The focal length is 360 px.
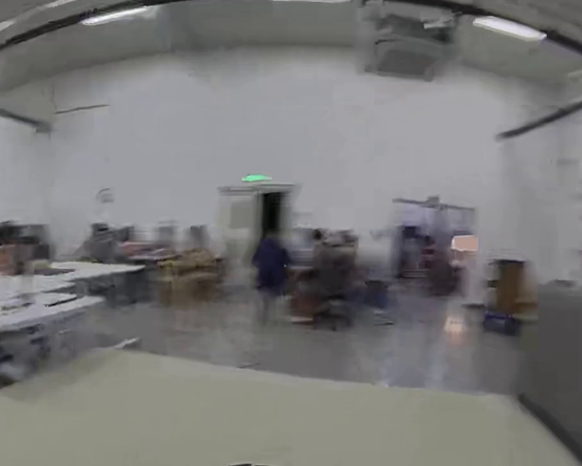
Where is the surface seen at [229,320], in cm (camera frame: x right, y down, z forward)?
(-76.7, 107.9, 438.5)

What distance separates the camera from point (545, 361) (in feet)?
4.089

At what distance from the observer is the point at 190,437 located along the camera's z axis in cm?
85.5

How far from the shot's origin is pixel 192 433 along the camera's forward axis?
2.881ft

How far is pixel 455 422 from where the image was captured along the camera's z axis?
3.439 feet

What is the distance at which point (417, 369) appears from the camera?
3.044 m

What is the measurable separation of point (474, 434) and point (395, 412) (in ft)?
0.944

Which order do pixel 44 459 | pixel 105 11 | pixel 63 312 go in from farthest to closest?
1. pixel 105 11
2. pixel 63 312
3. pixel 44 459

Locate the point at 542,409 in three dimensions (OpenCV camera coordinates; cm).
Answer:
(106.8, 65.0, 115.3)

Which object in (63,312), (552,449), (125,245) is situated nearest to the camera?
(552,449)

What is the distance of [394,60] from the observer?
418.4cm

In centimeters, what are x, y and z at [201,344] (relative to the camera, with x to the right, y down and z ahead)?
(-86.2, 105.4, 329.6)

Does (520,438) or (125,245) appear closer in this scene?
(520,438)

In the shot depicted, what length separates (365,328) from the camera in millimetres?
4428

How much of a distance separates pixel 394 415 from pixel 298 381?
41.0cm

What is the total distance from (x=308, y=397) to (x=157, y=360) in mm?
689

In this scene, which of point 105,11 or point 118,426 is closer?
point 118,426

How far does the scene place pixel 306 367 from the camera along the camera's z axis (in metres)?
2.907

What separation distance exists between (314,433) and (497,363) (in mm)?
3295

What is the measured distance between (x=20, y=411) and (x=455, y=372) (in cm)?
332.6

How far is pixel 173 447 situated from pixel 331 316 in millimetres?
4106

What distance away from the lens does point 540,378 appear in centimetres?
125.1

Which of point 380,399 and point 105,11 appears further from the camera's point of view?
point 105,11
